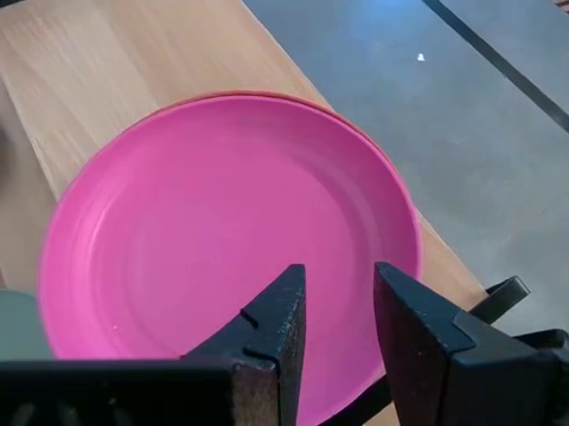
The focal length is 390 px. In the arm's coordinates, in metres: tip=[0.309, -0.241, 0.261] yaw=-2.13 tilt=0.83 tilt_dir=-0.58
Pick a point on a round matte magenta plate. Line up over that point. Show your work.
Round matte magenta plate: at (242, 187)
Going straight down, the gripper lands at: (318, 341)
Offset right in the picture ≈ -0.045 m
Offset up in the picture ≈ 0.090 m
Picture right, in the arm's axes = (cos(yaw), sin(yaw)) = (cos(-2.13), sin(-2.13)) = (-0.531, -0.848)
Picture up, in the arm's axes = (-sin(yaw), cos(yaw)) = (0.848, -0.531)
Move = offset right * picture right + offset up * picture up = -0.045 * (-0.531, -0.848) + 0.090 * (0.848, -0.531) = (0.100, -0.010) m
Target = tip + move = (0.309, -0.241) + (0.100, -0.010) = (0.409, -0.251) m
Distance to move = sqrt(0.100^2 + (-0.010)^2) = 0.100 m
Lined up to begin with (within 0.02 m)? 0.100 >= 0.02, so no
